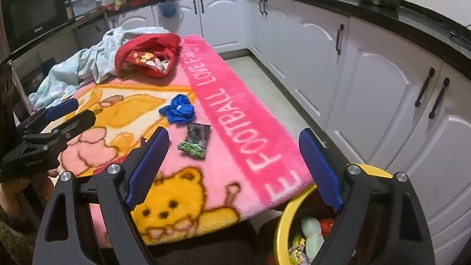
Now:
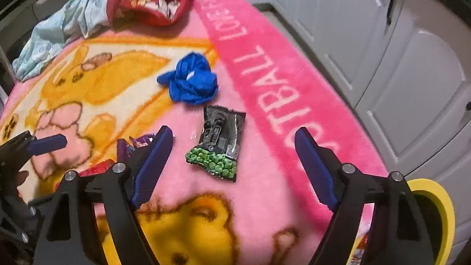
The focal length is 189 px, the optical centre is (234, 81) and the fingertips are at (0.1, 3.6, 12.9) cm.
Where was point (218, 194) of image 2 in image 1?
[195, 166]
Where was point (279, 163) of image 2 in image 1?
[229, 149]
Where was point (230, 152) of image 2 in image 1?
[201, 143]
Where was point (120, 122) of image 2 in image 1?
[136, 136]
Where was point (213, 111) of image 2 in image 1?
[192, 125]
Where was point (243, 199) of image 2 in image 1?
[208, 168]
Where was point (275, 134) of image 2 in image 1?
[228, 136]
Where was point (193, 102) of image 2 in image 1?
[181, 121]
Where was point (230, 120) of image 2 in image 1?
[201, 128]
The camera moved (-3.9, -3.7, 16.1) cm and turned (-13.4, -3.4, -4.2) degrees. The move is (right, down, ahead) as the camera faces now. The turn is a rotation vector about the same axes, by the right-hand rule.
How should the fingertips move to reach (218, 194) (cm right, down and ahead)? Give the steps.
In image 1: (195, 166)
Lens distortion: significant, but it mostly cancels in the depth
Without the rotation = (195, 166) rotated by (13.4, 3.4, 4.2) degrees = (205, 114)
Shift in y = 114 - 194 = -80 px
Pixels from centre = 114 - 81 = 33 px
Depth = (focal length * move down - pixels from centre * move ahead) / shift = (189 * (-3.7) - 33 * 16.1) / (-80) = (-699.3 - 531.3) / (-80) = -1230.6 / (-80) = 15.4 cm
Right of the camera: about -1.4 cm
Down from the camera: about 10.7 cm
From the fingertips = (right, down, depth) - fingertips = (-1.4, 10.7, 15.4) - (0.1, 3.6, 12.9) = (-1.5, 7.1, 2.5) cm
Between the fingers? no
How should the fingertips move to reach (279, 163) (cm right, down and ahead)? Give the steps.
In image 1: (229, 149)
Lens distortion: small
Without the rotation = (229, 149) rotated by (13.4, 3.4, 4.2) degrees = (237, 102)
Shift in y = 102 - 163 = -61 px
Pixels from centre = 102 - 81 = 21 px
Depth = (focal length * move down - pixels from centre * move ahead) / shift = (189 * (-3.7) - 21 * 16.1) / (-61) = (-699.3 - 338.1) / (-61) = -1037.4 / (-61) = 17.0 cm
Right of the camera: about 4.5 cm
Down from the camera: about 8.1 cm
From the fingertips = (right, down, depth) - fingertips = (4.5, 8.1, 17.0) - (0.1, 3.6, 12.9) = (4.4, 4.5, 4.1) cm
Between the fingers? no
